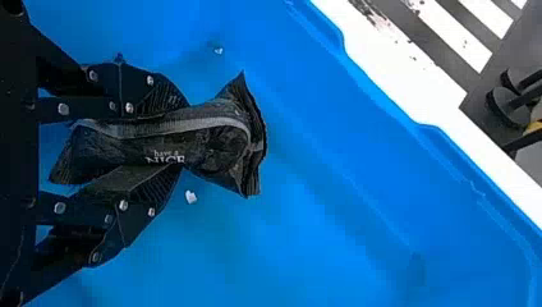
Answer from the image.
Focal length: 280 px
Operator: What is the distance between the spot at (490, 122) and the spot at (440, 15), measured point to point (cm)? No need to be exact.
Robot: around 80 cm
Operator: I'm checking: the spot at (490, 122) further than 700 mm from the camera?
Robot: yes
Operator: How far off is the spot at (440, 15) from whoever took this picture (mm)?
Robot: around 1831 mm
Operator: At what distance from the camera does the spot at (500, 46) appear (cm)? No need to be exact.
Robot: around 192 cm
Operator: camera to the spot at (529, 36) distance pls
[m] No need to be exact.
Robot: around 2.12 m
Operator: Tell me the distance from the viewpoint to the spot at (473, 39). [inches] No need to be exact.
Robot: around 73 in
